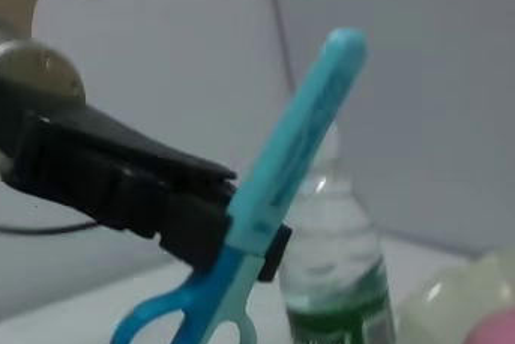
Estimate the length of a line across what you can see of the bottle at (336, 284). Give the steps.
Real size: about 5.6 cm
Opposite edges: (284, 293), (384, 277)
Apparent size = sqrt((384 - 284)^2 + (293 - 277)^2) = 101 px
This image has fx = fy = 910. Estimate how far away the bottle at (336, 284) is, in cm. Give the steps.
Distance from the camera = focal length * real size / apparent size = 910 * 5.6 / 101 = 50.5 cm
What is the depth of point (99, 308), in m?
0.861
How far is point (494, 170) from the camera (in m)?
0.708
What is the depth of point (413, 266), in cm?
77.6
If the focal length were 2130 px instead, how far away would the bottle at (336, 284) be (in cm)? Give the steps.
Distance from the camera = focal length * real size / apparent size = 2130 * 5.6 / 101 = 118.1 cm
